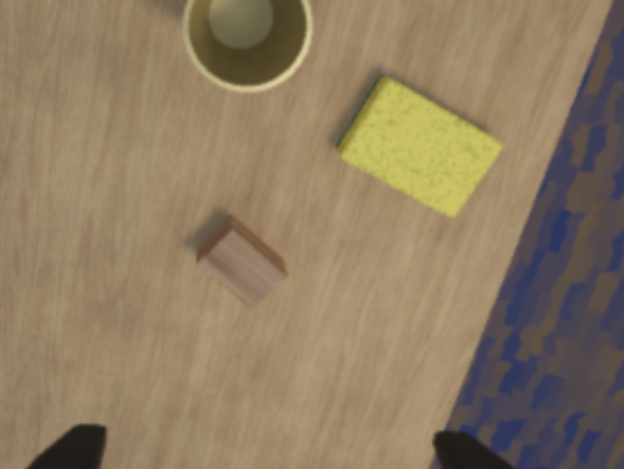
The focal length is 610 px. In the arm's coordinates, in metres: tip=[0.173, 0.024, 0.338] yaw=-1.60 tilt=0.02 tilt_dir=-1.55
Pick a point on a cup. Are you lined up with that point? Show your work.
Cup: at (246, 25)
Going straight down, the gripper lands at: (227, 88)
Error right in the picture ≈ 0.013 m
Error up in the picture ≈ 0.047 m
Picture right, in the arm's axes = (cos(yaw), sin(yaw)) = (cos(-1.60), sin(-1.60)) = (-0.029, -1.000)
Picture up, in the arm's axes = (-sin(yaw), cos(yaw)) = (1.000, -0.029)
Move = error right * picture right + error up * picture up = 0.013 * (-0.029, -1.000) + 0.047 * (1.000, -0.029) = (0.047, -0.014) m
Target = tip + move = (0.173, 0.024) + (0.047, -0.014) = (0.220, 0.010) m
Length of the move = sqrt(0.047^2 + (-0.014)^2) = 0.049 m
Lined up (within 0.02 m)? 0.049 >= 0.02, so no
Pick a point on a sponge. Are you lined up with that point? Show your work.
Sponge: at (417, 147)
Going straight down, the gripper lands at: (227, 88)
Error right in the picture ≈ 0.143 m
Error up in the picture ≈ -0.036 m
Picture right, in the arm's axes = (cos(yaw), sin(yaw)) = (cos(-1.60), sin(-1.60)) = (-0.029, -1.000)
Picture up, in the arm's axes = (-sin(yaw), cos(yaw)) = (1.000, -0.029)
Move = error right * picture right + error up * picture up = 0.143 * (-0.029, -1.000) + (-0.036) * (1.000, -0.029) = (-0.040, -0.142) m
Target = tip + move = (0.173, 0.024) + (-0.040, -0.142) = (0.133, -0.118) m
Length of the move = sqrt((-0.040)^2 + (-0.142)^2) = 0.148 m
Lined up (within 0.02 m)? 0.148 >= 0.02, so no
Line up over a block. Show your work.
Block: at (242, 262)
Going straight down, the gripper lands at: (227, 88)
Error right in the picture ≈ 0.015 m
Error up in the picture ≈ -0.132 m
Picture right, in the arm's axes = (cos(yaw), sin(yaw)) = (cos(-1.60), sin(-1.60)) = (-0.029, -1.000)
Picture up, in the arm's axes = (-sin(yaw), cos(yaw)) = (1.000, -0.029)
Move = error right * picture right + error up * picture up = 0.015 * (-0.029, -1.000) + (-0.132) * (1.000, -0.029) = (-0.132, -0.011) m
Target = tip + move = (0.173, 0.024) + (-0.132, -0.011) = (0.041, 0.013) m
Length of the move = sqrt((-0.132)^2 + (-0.011)^2) = 0.132 m
Lined up to begin with (within 0.02 m)? 0.132 >= 0.02, so no
